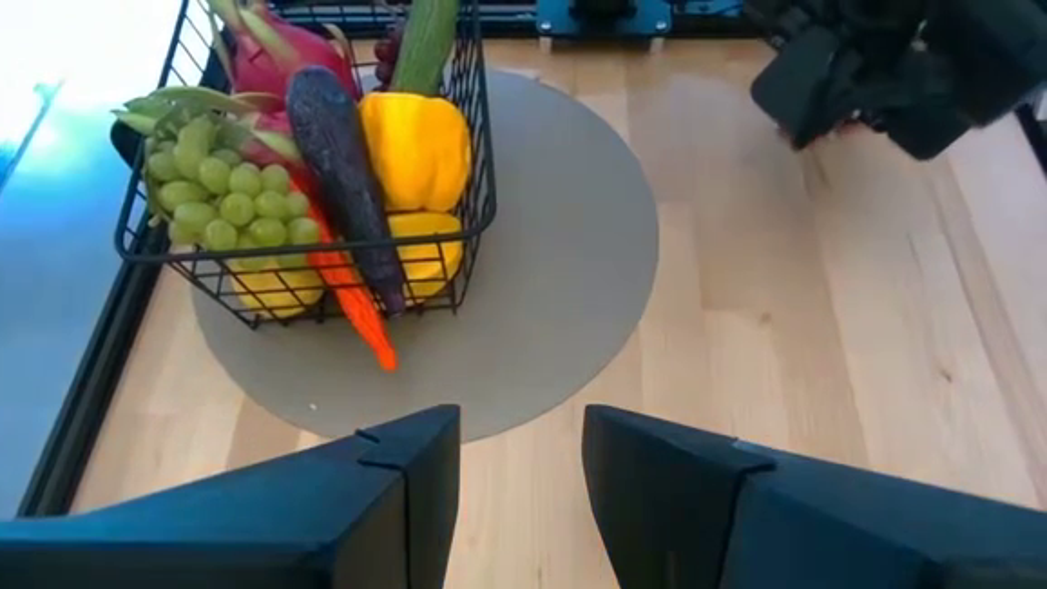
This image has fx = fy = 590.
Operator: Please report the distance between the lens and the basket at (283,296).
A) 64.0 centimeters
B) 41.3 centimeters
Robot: B)
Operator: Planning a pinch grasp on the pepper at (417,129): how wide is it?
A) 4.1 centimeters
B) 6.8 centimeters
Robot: B)
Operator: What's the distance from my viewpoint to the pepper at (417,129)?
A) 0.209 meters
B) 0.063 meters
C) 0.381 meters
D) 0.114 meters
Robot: C)
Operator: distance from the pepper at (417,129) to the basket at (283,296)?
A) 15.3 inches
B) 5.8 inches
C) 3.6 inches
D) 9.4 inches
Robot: B)
